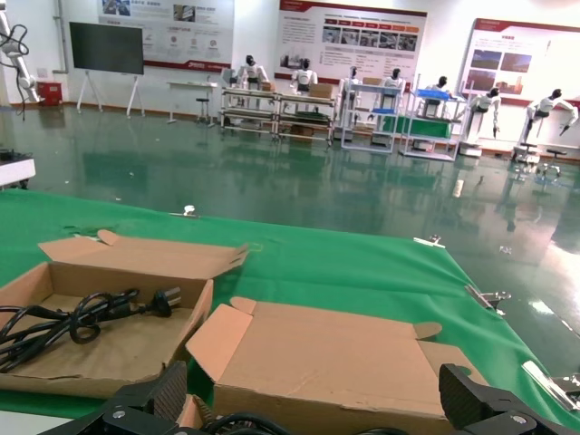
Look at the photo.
the spot at pixel (296, 325) distance from lens = 0.48 metres
viewer distance to the spot at pixel (274, 146) = 5.91 metres
camera-to-spot at pixel (372, 60) distance = 6.20 metres
closer to camera (the spot at pixel (411, 97) vs the spot at pixel (538, 265)) = The spot at pixel (538, 265)
closest between the spot at pixel (2, 256) and the spot at pixel (135, 344) = The spot at pixel (135, 344)
true distance the spot at pixel (274, 146) to the spot at pixel (2, 256) = 5.45 metres
